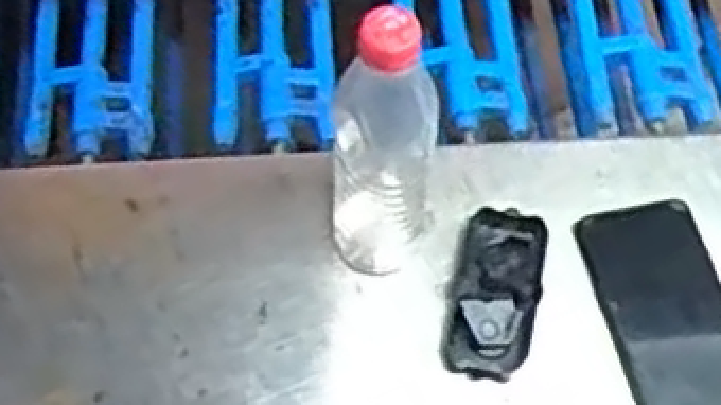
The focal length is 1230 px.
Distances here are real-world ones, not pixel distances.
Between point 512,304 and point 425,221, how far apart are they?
0.270 feet

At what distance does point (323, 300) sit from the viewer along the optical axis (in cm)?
80.0

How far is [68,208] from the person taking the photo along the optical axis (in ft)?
2.723

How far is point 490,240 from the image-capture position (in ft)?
2.630

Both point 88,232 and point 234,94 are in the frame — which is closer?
point 88,232

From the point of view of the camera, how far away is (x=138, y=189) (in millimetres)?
836

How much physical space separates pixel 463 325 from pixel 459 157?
13.2 centimetres

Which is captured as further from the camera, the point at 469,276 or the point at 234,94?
the point at 234,94

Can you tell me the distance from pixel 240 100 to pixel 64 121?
0.132m

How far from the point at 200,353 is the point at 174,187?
0.126 metres

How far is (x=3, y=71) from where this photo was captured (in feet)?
3.832

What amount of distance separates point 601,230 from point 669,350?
0.093 metres

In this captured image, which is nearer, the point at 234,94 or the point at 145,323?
the point at 145,323

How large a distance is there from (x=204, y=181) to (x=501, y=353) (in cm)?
23.6

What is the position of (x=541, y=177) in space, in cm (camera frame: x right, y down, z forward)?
(12.3, -1.7, 83.7)

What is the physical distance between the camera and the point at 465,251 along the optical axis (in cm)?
80.4

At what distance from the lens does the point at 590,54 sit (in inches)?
36.87

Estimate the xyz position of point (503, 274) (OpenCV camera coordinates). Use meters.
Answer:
(0.092, 0.046, 0.791)

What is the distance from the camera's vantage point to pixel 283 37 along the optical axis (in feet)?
3.079

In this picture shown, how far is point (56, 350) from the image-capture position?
2.559 feet

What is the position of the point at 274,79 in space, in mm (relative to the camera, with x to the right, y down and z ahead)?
(-65, -93, 928)
